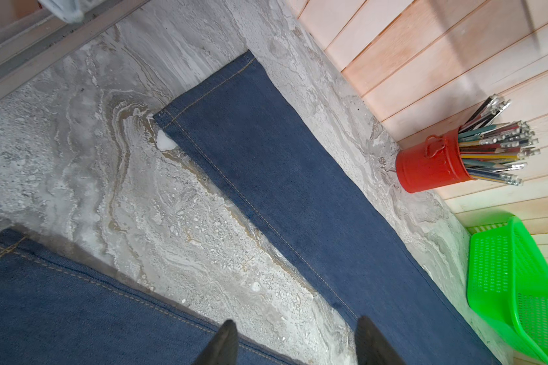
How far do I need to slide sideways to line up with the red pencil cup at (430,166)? 254 millimeters to the right
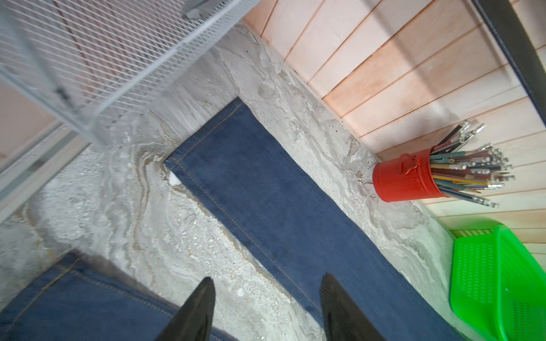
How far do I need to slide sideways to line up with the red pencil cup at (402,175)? 279 millimeters to the right
